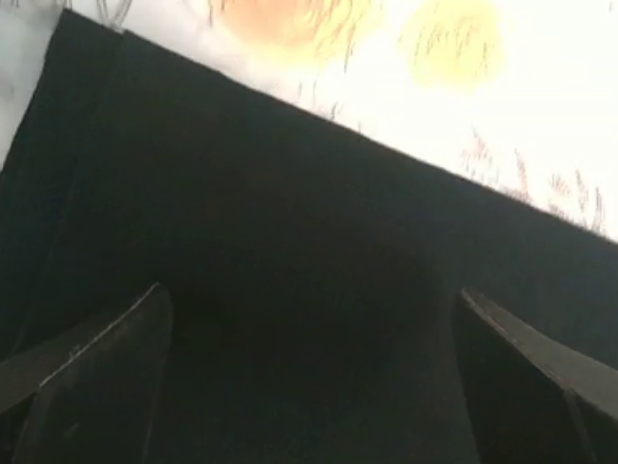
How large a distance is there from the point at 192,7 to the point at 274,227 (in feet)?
0.171

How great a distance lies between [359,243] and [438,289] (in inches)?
0.94

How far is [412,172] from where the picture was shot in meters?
0.154

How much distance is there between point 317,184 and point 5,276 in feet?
0.243

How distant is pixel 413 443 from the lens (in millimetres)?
167

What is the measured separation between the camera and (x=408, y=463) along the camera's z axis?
0.552 feet

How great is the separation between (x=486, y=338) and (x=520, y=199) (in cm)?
5.4

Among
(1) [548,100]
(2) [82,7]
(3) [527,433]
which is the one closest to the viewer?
(3) [527,433]

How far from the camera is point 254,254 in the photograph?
15.2cm

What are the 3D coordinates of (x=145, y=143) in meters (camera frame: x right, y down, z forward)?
(-0.037, -0.020, 0.143)

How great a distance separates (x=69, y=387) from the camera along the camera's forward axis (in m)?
0.093

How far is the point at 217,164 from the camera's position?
0.146 m

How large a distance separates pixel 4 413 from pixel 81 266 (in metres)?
0.074

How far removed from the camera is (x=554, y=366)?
0.094 m

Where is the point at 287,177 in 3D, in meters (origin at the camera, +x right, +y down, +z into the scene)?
(-0.005, -0.013, 0.149)

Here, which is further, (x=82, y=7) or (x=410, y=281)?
(x=410, y=281)

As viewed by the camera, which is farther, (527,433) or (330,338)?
(330,338)

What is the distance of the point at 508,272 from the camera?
16.2 cm

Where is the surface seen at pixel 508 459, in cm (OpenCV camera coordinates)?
(3.3, 3.8, 10.7)

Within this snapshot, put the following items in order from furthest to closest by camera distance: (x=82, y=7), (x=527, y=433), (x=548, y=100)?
(x=548, y=100)
(x=82, y=7)
(x=527, y=433)

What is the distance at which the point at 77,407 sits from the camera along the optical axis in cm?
9.6
